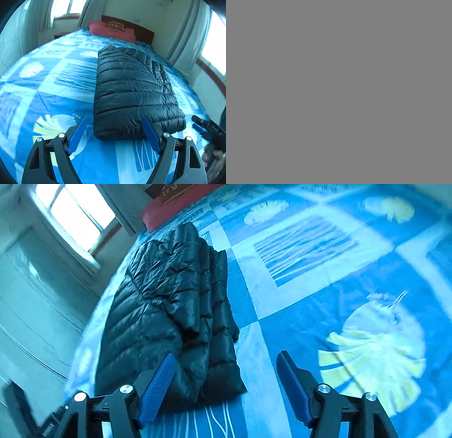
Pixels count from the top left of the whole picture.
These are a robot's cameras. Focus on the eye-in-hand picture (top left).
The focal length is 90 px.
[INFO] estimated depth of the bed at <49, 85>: 22.5 centimetres.
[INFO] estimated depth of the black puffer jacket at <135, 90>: 17.8 centimetres.
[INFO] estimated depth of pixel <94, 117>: 14.9 centimetres.
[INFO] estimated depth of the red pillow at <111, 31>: 111.7 centimetres.
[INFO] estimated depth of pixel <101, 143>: 16.1 centimetres.
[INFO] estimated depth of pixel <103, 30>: 109.5 centimetres.
